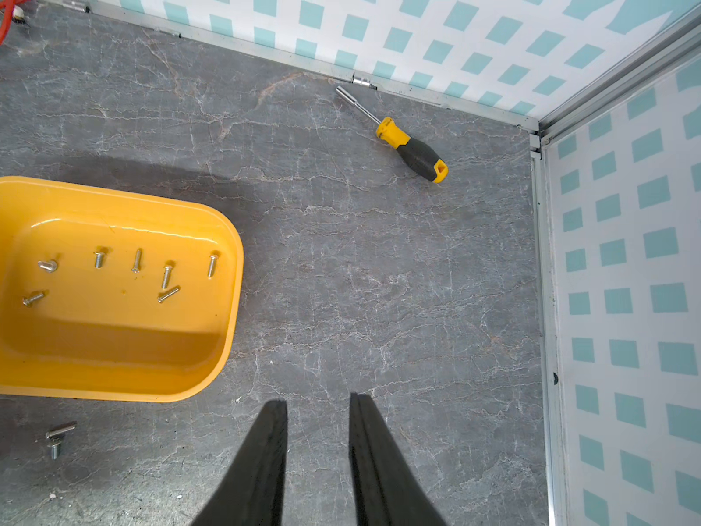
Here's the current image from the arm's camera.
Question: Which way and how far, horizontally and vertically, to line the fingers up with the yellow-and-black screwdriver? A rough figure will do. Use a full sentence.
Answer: The offset is 119 mm to the right and 30 mm up.

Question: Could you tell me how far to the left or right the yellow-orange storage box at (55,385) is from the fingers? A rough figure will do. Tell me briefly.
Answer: I'd say 219 mm to the left.

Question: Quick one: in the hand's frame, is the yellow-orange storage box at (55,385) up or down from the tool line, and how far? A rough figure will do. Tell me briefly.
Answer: The gripper should go 110 mm down.

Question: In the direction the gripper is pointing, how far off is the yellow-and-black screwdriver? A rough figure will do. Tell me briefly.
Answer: Something like 350 mm.

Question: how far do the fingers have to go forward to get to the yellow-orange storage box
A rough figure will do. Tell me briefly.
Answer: Something like 107 mm.

